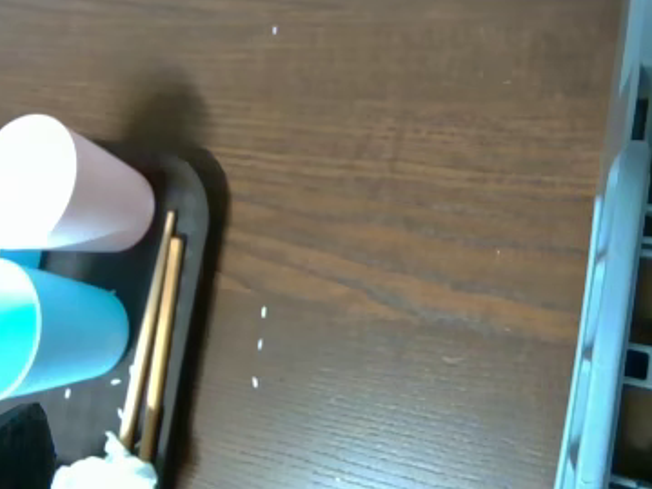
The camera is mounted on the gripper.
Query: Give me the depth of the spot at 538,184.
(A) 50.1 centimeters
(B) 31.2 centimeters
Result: B
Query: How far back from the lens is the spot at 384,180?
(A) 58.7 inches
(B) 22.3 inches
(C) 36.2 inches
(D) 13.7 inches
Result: D
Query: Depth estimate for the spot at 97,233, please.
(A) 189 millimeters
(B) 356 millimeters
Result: B
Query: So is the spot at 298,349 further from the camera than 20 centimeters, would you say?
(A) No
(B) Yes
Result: B
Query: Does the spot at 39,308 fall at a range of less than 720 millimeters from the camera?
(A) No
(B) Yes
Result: B
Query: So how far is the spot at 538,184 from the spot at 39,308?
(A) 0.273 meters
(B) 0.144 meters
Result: A
